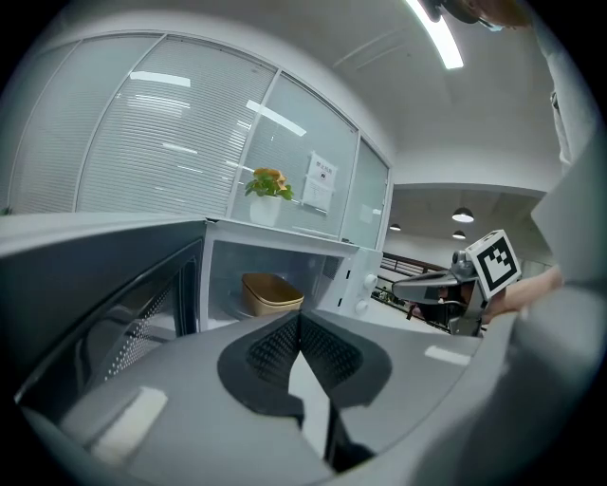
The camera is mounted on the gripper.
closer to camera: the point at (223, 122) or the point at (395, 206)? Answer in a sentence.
That would be the point at (223, 122).
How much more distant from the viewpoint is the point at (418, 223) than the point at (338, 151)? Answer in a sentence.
It's 2.49 metres deeper.
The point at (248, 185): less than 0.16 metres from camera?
no
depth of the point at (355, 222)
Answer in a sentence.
It's about 1.63 metres away.
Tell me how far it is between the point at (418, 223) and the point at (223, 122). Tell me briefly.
Looks like 5.26 metres.
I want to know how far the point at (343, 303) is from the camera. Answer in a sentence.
It's roughly 0.35 metres from the lens.
